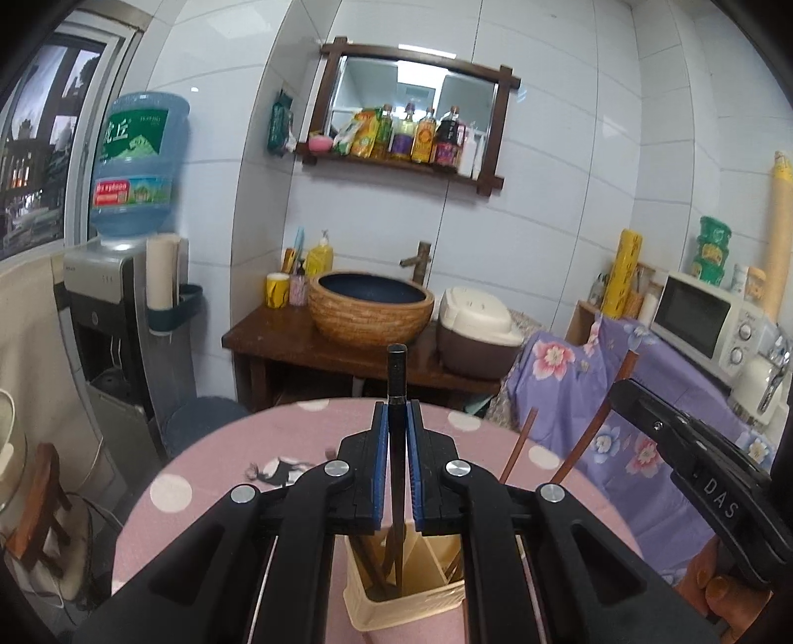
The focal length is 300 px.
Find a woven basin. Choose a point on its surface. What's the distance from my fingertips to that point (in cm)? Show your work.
Where the fingertips would meet: at (396, 411), depth ≈ 13.1 cm
Woven basin: at (372, 310), depth ≈ 75.5 cm
Ahead = object depth − fingertip depth = 75.5 − 13.1 = 62.4 cm
Right of the fingertips ≈ -6.2 cm
Down from the fingertips ≈ -8.9 cm
Straight-line distance = √(ahead² + right² + down²) = √(62.4² + (-6.2)² + (-8.9)²) = 63.3 cm
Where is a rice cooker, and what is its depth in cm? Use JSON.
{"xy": [476, 332], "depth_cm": 71.7}
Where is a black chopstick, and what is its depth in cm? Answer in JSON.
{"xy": [397, 382], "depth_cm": 11.4}
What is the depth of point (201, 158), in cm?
61.2
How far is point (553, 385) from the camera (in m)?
0.76
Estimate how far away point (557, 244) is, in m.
1.10
